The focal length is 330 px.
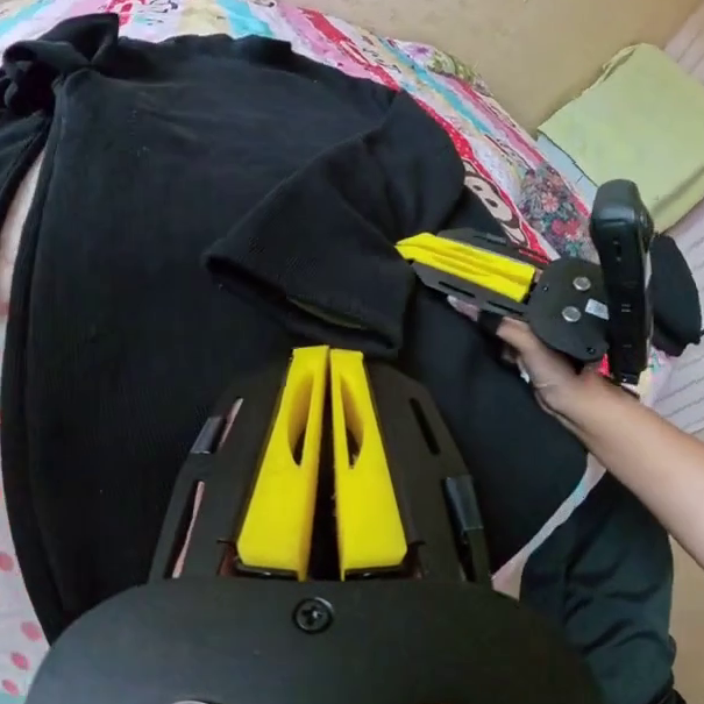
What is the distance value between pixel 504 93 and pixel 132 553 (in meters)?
2.423

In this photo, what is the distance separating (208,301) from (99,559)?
135mm

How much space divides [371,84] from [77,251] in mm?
593

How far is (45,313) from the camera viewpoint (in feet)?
0.381

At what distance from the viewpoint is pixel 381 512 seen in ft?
0.228

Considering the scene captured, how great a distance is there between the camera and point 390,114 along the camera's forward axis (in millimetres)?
451

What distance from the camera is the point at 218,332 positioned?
16.1cm

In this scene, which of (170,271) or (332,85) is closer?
(170,271)

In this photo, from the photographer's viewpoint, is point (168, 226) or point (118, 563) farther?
point (168, 226)

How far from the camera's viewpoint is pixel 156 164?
19.5cm

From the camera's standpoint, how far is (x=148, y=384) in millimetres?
134

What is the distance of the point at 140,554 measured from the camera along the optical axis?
0.331 feet

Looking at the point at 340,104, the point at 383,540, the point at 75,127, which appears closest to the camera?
the point at 383,540

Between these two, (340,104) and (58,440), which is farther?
(340,104)

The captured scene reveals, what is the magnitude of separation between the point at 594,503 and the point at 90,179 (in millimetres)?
701

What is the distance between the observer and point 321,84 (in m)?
0.433

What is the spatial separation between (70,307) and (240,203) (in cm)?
13.6

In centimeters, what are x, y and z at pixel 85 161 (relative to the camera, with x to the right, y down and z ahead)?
(-18.4, -13.7, 16.0)

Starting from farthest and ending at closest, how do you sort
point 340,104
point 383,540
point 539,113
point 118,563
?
1. point 539,113
2. point 340,104
3. point 118,563
4. point 383,540

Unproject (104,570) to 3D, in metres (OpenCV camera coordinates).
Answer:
(-0.096, 0.086, 0.088)

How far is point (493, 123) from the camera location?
1000 millimetres

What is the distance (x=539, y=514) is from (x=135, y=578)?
0.239 metres

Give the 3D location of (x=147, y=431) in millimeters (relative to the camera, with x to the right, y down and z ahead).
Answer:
(-90, 35, 125)
